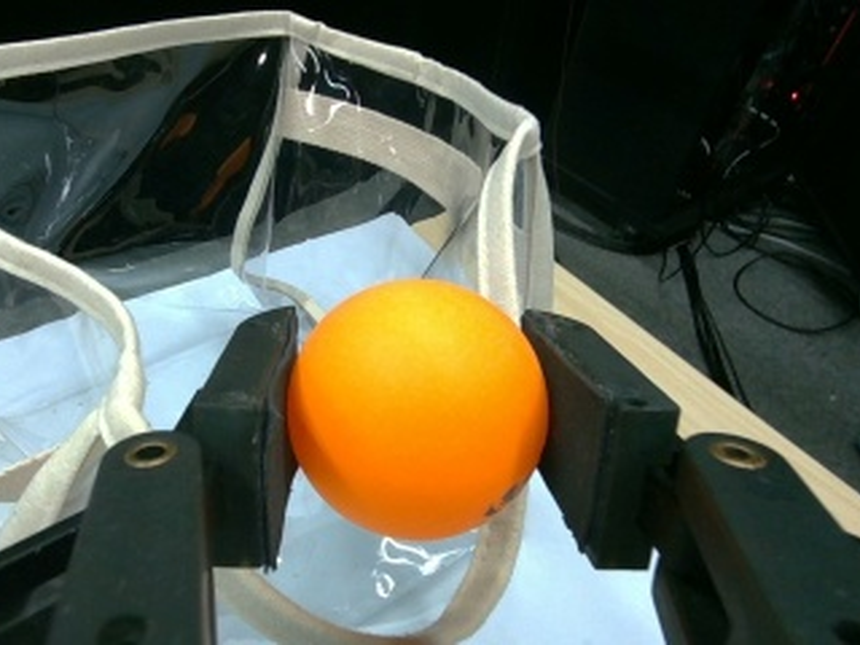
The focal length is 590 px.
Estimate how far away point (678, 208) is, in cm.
146.6
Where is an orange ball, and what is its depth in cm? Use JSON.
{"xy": [415, 385], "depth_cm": 8.1}
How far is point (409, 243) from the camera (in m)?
0.466
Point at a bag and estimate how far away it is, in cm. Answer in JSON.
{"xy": [84, 194], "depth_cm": 27.0}
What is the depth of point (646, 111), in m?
1.307
